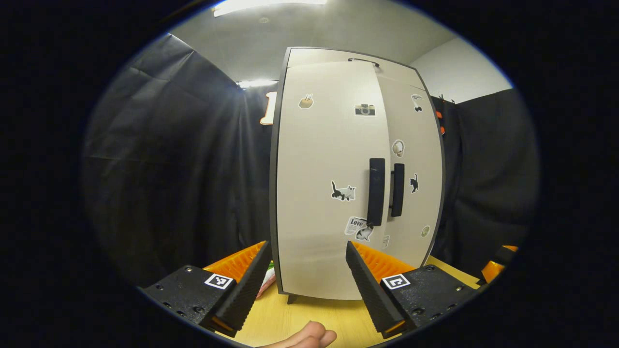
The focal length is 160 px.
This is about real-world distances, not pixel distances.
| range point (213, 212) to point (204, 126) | 47 cm |
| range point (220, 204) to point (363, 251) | 78 cm |
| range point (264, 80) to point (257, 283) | 122 cm |
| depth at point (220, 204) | 70 cm |
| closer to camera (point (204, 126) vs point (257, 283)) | point (257, 283) |
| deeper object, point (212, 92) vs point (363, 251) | point (212, 92) |
